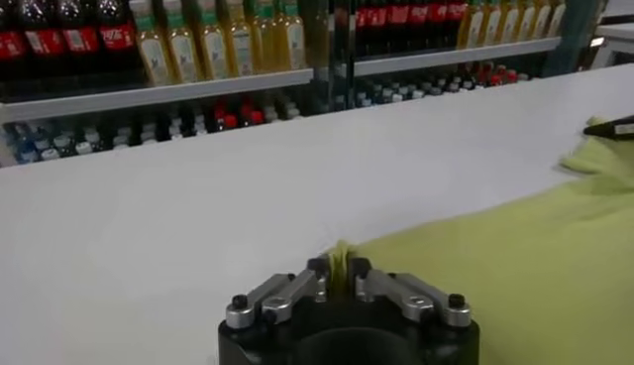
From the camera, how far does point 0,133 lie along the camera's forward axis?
0.564 m

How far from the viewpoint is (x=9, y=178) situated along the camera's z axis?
1.054ft

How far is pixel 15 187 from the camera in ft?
1.009
